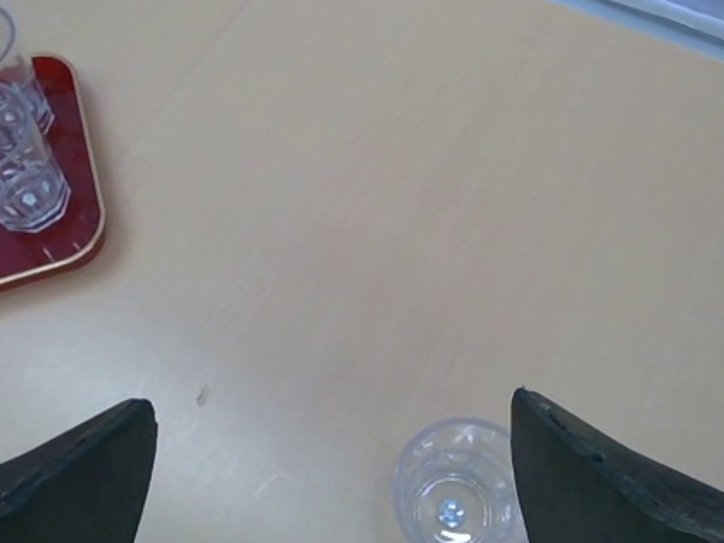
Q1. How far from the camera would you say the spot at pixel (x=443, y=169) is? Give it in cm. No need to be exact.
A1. ~43 cm

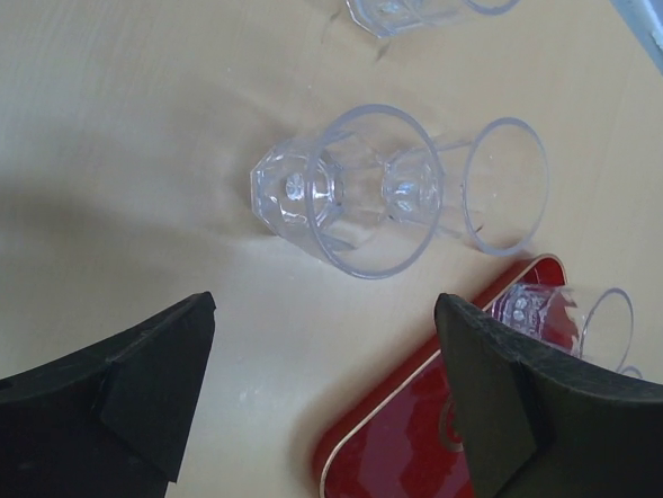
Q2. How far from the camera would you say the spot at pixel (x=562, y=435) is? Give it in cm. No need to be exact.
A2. ~7 cm

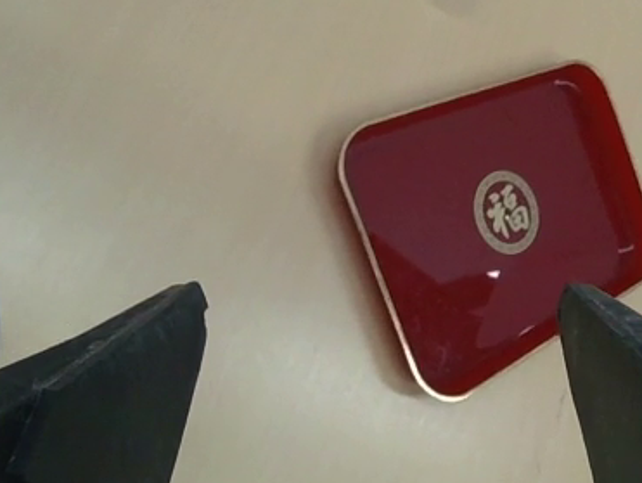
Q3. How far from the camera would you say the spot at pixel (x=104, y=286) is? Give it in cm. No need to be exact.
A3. ~32 cm

